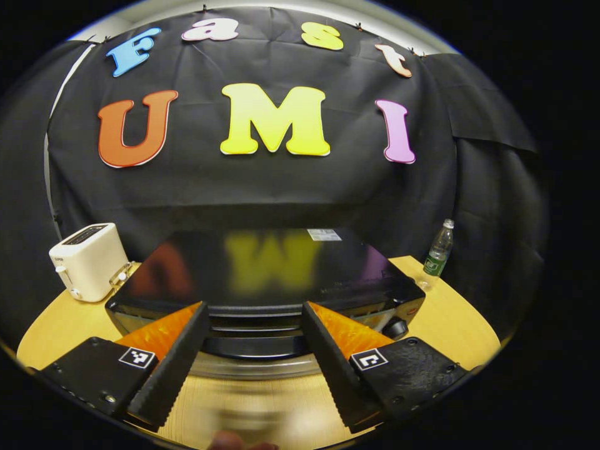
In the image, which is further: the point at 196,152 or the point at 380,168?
the point at 380,168

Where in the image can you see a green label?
(434, 265)

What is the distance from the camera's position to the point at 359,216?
64.9 cm

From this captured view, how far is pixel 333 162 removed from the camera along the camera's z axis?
0.591 m

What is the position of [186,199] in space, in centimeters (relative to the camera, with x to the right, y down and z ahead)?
(-31.6, -8.4, 49.3)

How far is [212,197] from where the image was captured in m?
0.516

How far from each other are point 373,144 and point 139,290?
73.2cm

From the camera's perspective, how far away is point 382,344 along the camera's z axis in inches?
3.41

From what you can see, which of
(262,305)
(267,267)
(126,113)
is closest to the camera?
(262,305)

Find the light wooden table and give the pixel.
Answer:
[450,318]

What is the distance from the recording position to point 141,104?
0.364 meters

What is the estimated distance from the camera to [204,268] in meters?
0.181

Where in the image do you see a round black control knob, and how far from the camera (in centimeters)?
(395, 326), 16.7 centimeters

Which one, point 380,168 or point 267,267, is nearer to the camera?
point 267,267

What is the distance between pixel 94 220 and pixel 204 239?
1.799 feet

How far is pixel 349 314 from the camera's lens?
0.487ft

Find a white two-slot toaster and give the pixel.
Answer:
[89,262]

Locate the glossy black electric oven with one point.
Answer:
(262,274)

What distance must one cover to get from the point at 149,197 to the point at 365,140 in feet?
2.361

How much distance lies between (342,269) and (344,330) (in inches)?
3.96

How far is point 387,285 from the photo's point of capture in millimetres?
177

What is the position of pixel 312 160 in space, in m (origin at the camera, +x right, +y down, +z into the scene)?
(0.043, -0.220, 0.575)
